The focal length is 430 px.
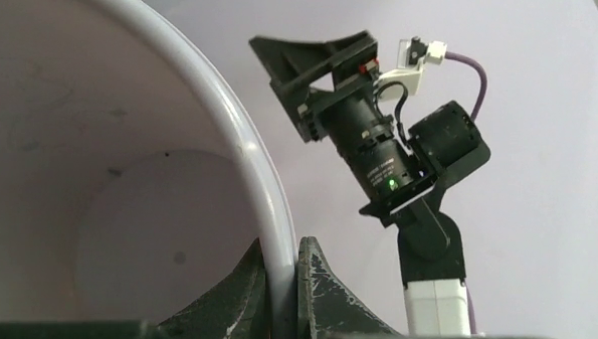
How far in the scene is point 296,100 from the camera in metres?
0.43

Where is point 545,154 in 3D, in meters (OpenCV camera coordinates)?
(0.385, -0.024, 0.662)

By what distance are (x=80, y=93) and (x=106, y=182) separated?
0.05 metres

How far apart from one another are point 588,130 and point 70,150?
717 millimetres

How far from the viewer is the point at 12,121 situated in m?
0.17

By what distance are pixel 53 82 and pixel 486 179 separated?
64.9 centimetres

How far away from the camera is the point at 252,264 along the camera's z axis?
0.11 m

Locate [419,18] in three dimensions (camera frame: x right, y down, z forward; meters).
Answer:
(0.196, -0.245, 0.699)

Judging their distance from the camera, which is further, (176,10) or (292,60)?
(176,10)

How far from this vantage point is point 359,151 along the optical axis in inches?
16.59

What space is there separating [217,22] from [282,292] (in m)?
0.73

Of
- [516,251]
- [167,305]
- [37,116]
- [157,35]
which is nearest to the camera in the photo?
[157,35]

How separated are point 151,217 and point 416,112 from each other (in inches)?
22.80

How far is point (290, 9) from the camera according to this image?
740 mm

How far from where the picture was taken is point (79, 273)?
0.20 metres

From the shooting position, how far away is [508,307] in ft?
2.18

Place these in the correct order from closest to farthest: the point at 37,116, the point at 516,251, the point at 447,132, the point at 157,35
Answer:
the point at 157,35 → the point at 37,116 → the point at 447,132 → the point at 516,251

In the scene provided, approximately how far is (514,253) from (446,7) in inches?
16.02

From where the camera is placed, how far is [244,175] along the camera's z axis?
11.4cm

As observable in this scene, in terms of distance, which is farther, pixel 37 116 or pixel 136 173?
pixel 136 173

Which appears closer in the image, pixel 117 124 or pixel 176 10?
pixel 117 124

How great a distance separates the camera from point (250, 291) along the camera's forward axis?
0.09 meters

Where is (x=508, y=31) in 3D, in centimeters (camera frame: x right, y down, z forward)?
(33.1, -21.8, 67.4)
